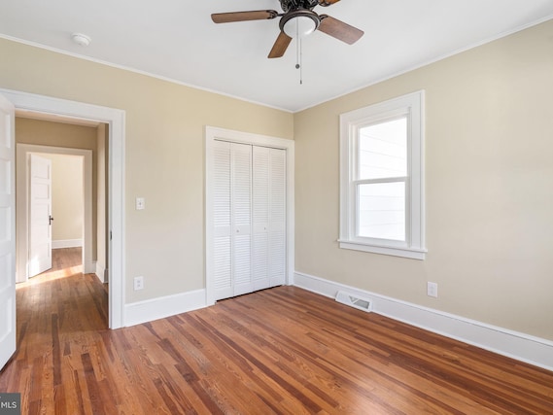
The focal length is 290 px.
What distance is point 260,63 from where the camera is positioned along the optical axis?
2.78m

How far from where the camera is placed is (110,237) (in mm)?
2770

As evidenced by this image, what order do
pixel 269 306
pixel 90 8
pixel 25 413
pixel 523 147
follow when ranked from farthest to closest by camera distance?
pixel 269 306, pixel 523 147, pixel 90 8, pixel 25 413

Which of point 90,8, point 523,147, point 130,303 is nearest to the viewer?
point 90,8

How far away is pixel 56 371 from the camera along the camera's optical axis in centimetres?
203

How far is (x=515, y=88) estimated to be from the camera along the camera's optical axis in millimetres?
2361

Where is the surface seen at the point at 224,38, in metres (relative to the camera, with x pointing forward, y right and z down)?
(2.33, -0.42, -1.38)

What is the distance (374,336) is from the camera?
271 centimetres

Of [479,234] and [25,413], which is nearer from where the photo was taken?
[25,413]

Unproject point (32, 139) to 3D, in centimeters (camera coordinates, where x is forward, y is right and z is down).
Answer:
(430, -378, -105)

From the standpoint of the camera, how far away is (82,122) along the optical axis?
179 inches

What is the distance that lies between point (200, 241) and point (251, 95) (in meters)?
1.93

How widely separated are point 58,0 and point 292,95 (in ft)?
8.01

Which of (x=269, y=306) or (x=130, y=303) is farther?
(x=269, y=306)

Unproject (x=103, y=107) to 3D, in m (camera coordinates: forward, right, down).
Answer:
(2.68, -1.66, -0.96)

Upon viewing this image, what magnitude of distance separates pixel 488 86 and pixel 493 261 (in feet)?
4.83

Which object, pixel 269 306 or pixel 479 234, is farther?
pixel 269 306

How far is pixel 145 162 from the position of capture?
293 cm

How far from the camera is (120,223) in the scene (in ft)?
9.10

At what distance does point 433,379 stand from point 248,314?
1.81 metres

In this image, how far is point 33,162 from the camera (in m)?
4.60

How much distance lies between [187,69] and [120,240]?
1834 mm

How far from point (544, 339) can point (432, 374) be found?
92 centimetres
